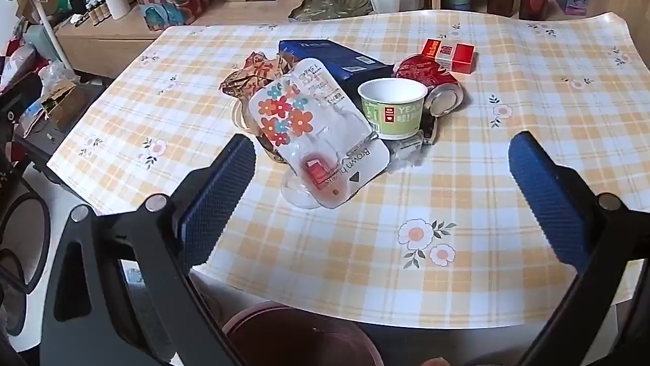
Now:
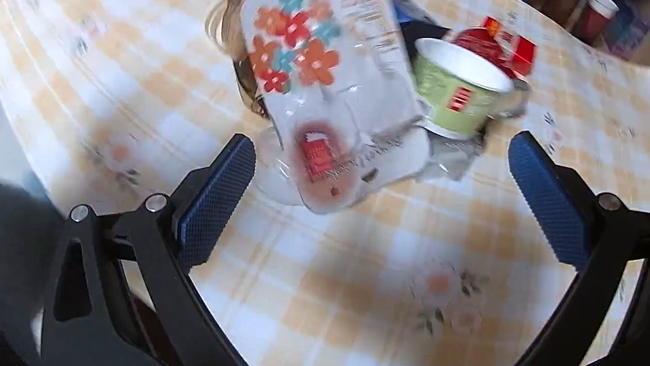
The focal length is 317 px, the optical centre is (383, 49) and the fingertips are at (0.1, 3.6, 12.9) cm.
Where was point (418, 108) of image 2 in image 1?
[370, 128]
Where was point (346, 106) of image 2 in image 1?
[325, 140]
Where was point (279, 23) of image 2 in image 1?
[272, 107]
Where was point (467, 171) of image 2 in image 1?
[425, 157]
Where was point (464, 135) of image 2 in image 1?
[408, 134]
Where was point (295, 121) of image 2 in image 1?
[298, 157]
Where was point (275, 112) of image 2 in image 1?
[286, 156]
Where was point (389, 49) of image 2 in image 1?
[340, 99]
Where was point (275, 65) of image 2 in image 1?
[277, 130]
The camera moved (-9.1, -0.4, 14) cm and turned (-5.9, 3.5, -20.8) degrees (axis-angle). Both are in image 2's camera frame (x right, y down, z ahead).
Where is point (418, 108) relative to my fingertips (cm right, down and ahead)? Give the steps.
Same point in image 1: (370, 128)
Lens distortion: small
Without the rotation = (370, 128) rotated by (5.9, -3.5, 20.8) degrees = (330, 82)
Shift in x = 330 − 418 = -88 px
Pixels from centre = 330 − 383 = -53 px
Depth = (focal length × move right − pixels from centre × move ahead) ÷ shift = (317 × (-9.1) − (-53) × 14) ÷ (-88) = (-2884.7 − (-742)) ÷ (-88) = -2142.7 ÷ (-88) = 24.3 cm
Right of the camera = (x − centre x) × depth ÷ focal length = (418 − 383) × 24.3 ÷ 317 = 2.7 cm
Down from the camera = (y − centre y) × depth ÷ focal length = (108 − 49) × 24.3 ÷ 317 = 4.5 cm
Offset = (right, down, depth) − fingertips = (2.7, 4.5, 24.3) − (0.1, 3.6, 12.9) = (2.6, 0.9, 11.4) cm
Between the fingers? no
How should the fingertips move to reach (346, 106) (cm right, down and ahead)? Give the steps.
Same point in image 1: (325, 140)
Lens distortion: too large to triangulate
Depth ≈ 21.6 cm
Right of the camera = (x − centre x) × depth ÷ focal length = (346 − 383) × 21.6 ÷ 317 = -2.5 cm
Down from the camera = (y − centre y) × depth ÷ focal length = (106 − 49) × 21.6 ÷ 317 = 3.9 cm
Offset = (right, down, depth) − fingertips = (-2.5, 3.9, 21.6) − (0.1, 3.6, 12.9) = (-2.6, 0.3, 8.7) cm
Between the fingers? no
